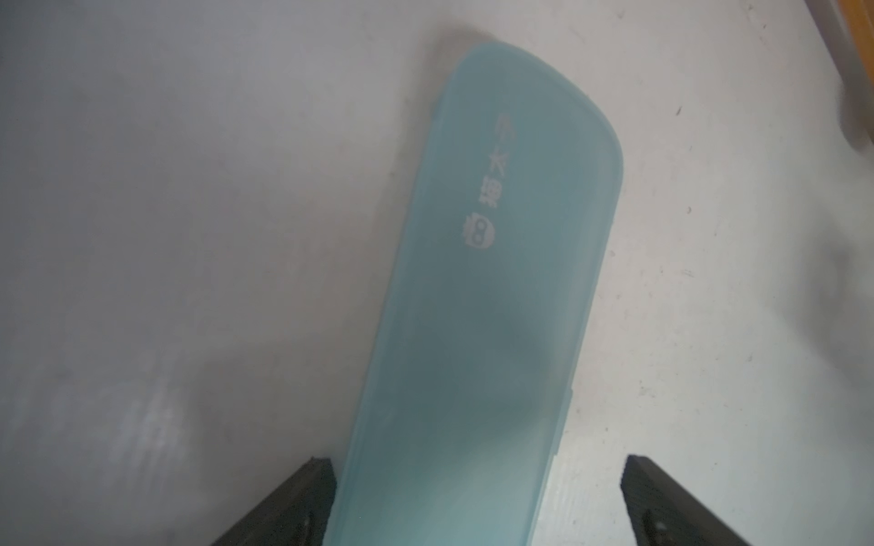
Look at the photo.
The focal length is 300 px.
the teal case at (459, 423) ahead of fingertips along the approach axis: 17 millimeters
